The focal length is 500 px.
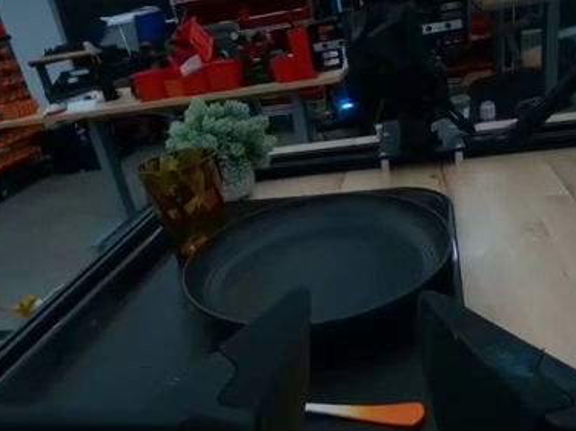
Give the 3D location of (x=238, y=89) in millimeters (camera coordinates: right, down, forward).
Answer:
(-205, -535, 2163)

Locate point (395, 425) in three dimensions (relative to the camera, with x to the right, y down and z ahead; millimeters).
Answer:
(65, 127, 291)

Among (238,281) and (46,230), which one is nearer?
(238,281)

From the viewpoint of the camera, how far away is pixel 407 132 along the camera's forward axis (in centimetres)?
71.9

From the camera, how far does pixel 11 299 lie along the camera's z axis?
2.468 m

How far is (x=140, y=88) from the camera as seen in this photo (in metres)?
2.343

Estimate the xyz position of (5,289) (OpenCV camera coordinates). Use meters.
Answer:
(-1.413, 0.373, 2.591)

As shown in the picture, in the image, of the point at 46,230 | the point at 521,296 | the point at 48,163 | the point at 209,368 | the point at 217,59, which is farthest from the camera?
the point at 48,163

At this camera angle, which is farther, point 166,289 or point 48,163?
point 48,163

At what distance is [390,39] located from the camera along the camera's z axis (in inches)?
21.10

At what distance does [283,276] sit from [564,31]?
6.885 ft

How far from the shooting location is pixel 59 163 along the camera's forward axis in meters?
4.444

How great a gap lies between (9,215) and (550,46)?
140.17 inches

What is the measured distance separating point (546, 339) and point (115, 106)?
2.370 m

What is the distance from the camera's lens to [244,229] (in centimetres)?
55.2

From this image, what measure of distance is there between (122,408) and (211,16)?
3.873m

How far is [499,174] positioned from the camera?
0.628m

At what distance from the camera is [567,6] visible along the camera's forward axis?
2019 mm

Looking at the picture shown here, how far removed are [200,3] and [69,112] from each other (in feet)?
5.763

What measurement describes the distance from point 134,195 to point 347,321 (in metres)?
3.294

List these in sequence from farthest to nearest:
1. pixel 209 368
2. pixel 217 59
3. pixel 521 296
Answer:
pixel 217 59, pixel 521 296, pixel 209 368

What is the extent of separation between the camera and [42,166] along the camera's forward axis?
14.415ft
